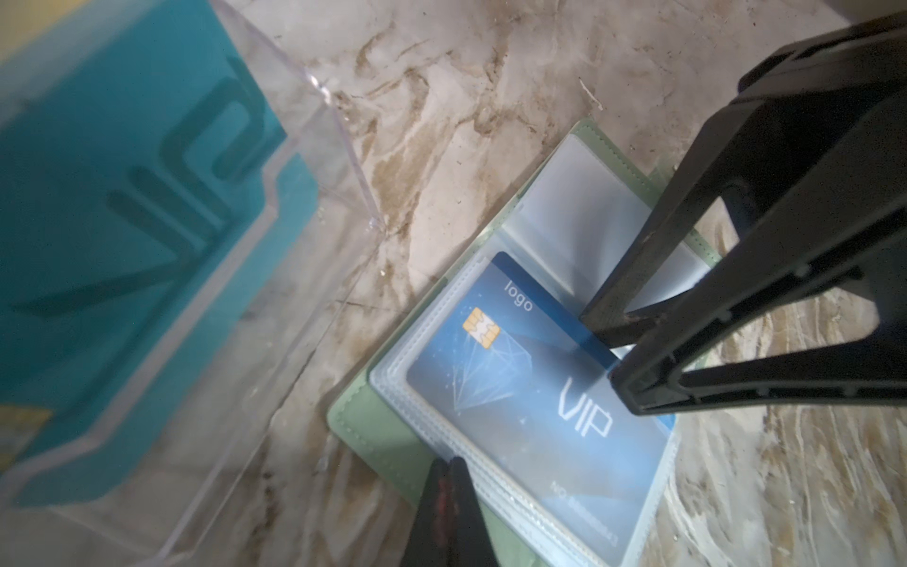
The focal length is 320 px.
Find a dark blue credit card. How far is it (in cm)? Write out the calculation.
Location: (511, 367)
Opposite edges: (451, 313), (648, 493)
Span in the image = √((648 - 451)² + (493 - 313)²) = 267 px
Real span ≈ 8.6 cm
Distance from the camera = focal length × real span / span in the image = 320 × 8.6 / 267 = 10.3 cm
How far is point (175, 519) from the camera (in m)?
0.082
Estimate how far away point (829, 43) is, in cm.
9.2
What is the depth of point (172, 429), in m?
0.085
